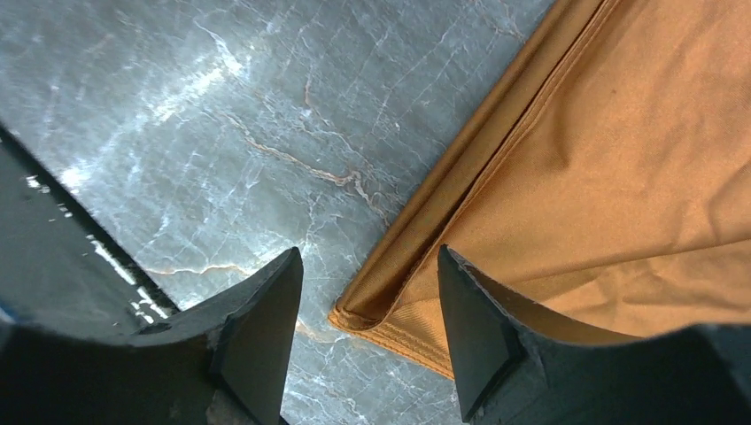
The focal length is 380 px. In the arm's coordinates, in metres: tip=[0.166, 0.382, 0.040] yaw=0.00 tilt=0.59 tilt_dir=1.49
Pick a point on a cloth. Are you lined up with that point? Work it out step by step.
Cloth: at (583, 194)
Going straight down, the gripper lands at: (366, 228)
Error right in the image ≈ 0.098 m
Error up in the image ≈ 0.017 m
Image right, in the arm's axes = (cos(yaw), sin(yaw)) = (cos(0.00), sin(0.00)) = (1.000, 0.000)
Image up, in the arm's axes = (-sin(yaw), cos(yaw)) = (0.000, 1.000)
Move = error right × image right + error up × image up = 0.098 × (1.000, 0.000) + 0.017 × (0.000, 1.000) = (0.098, 0.017) m
New position = tip + move = (0.166, 0.382) + (0.098, 0.017) = (0.264, 0.399) m
Distance to move = √(0.098² + 0.017²) = 0.099 m
Lined up (within 0.02 m)? 0.099 ≥ 0.02, so no
